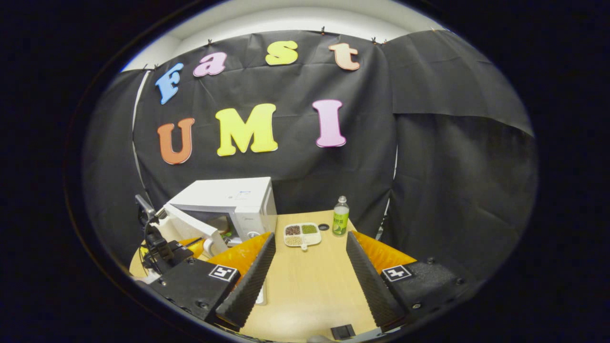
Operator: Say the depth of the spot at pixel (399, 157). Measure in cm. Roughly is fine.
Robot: Depth: 80 centimetres.
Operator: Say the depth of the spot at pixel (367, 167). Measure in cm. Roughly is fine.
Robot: Depth: 86 centimetres.
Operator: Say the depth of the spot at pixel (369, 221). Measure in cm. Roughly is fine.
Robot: Depth: 102 centimetres.
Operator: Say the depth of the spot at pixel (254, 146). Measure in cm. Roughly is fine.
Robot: Depth: 80 centimetres.
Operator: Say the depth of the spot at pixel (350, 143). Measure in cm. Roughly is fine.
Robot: Depth: 82 centimetres.
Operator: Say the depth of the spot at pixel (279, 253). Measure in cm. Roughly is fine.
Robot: Depth: 54 centimetres.
